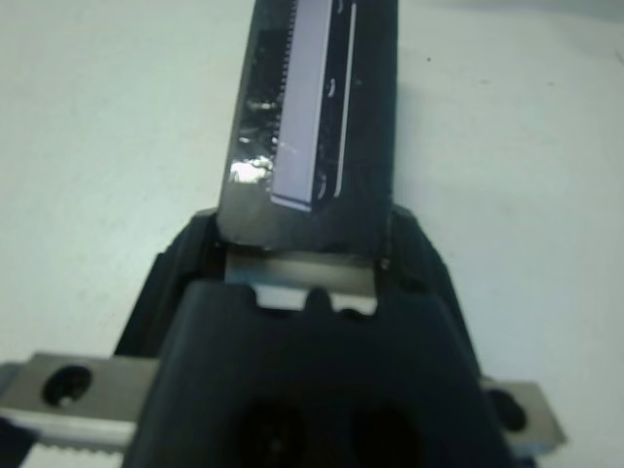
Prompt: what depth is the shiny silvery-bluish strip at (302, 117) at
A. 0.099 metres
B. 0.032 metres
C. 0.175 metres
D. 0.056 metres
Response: A

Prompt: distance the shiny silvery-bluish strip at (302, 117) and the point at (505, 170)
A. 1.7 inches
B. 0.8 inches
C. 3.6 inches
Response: C

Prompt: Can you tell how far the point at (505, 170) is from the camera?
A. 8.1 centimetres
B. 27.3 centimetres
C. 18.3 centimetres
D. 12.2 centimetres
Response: D

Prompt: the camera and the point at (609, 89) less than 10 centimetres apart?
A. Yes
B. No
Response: B

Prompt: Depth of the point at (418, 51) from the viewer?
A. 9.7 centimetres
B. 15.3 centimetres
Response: B

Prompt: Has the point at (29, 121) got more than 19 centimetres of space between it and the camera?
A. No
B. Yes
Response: A

